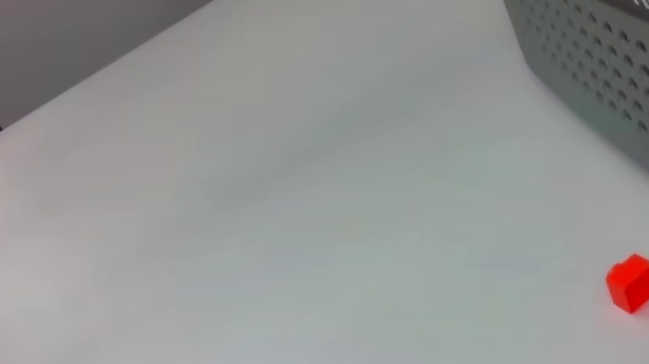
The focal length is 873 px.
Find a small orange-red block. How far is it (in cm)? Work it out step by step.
Position in the image: (634, 282)
Edge pixels: (617, 264), (648, 301)
Apparent size = sqrt((648 - 617)^2 + (301 - 264)^2) = 48 px
Real size: about 1.8 cm
Depth = focal length * real size / apparent size = 873 * 1.8 / 48 = 32.7 cm
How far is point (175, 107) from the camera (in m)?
0.60
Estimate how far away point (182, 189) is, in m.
0.52
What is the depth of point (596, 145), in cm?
40.2
